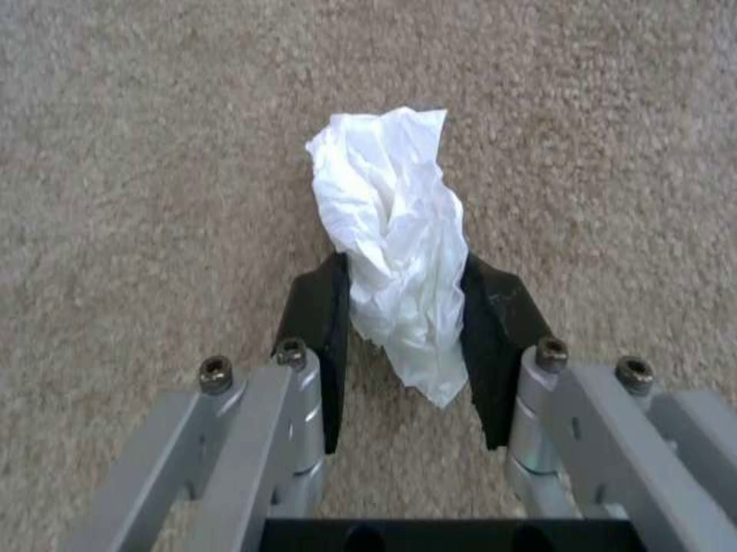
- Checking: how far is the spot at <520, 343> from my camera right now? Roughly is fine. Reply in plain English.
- Close to 3 inches.
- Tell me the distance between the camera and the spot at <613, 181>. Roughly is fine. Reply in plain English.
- The camera is 5 inches from the spot at <613, 181>.
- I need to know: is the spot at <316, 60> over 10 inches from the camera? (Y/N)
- N
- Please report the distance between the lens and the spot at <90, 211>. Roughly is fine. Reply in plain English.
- Depth: 5 inches.
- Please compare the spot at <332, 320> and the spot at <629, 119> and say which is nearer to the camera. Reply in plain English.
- The spot at <332, 320> is closer.
